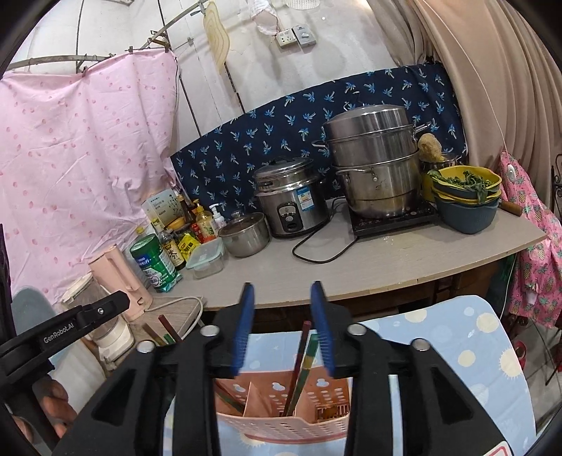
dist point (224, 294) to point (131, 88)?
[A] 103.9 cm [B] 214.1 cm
A

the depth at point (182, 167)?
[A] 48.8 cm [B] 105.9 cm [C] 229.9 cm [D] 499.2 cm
B

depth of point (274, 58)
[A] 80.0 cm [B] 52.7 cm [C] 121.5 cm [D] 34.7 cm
A

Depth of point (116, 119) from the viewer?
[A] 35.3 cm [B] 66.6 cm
B

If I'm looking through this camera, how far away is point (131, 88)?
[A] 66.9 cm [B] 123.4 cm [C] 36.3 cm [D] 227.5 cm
A

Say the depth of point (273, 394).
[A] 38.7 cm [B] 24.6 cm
B

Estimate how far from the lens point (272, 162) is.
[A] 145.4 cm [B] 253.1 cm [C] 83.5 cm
C

